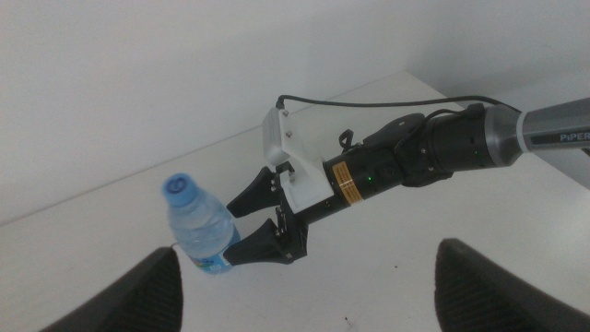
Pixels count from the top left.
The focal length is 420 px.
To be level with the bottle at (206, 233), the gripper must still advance 308 millimetres.
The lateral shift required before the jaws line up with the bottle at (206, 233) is 103 millimetres left.
